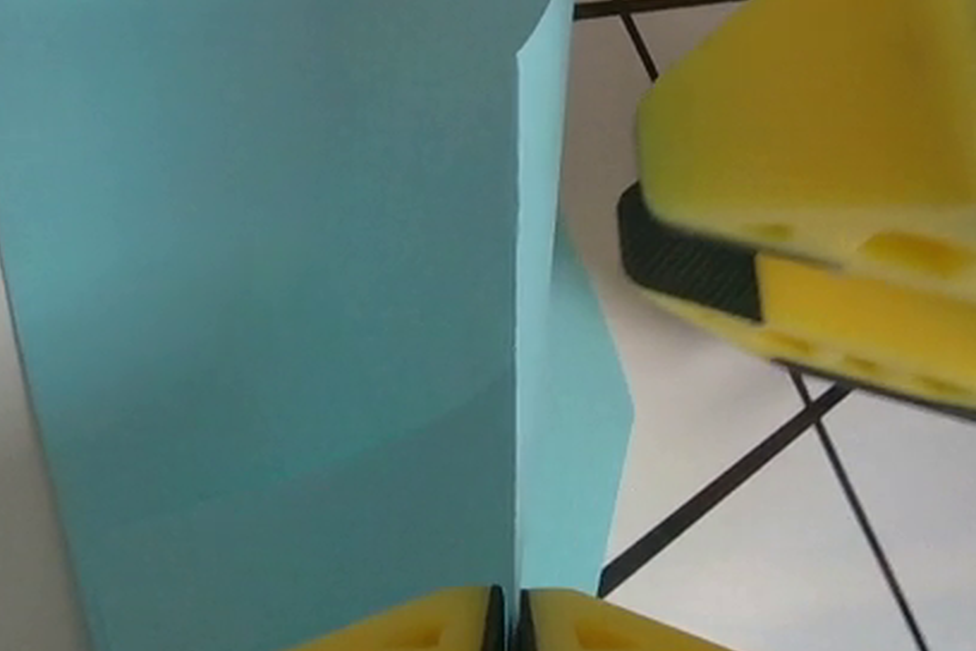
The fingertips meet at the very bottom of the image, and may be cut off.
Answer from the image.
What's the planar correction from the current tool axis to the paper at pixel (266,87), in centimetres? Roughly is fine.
Adjust 4 cm to the left and 3 cm up.
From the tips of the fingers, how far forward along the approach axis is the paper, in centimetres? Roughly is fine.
8 cm ahead.
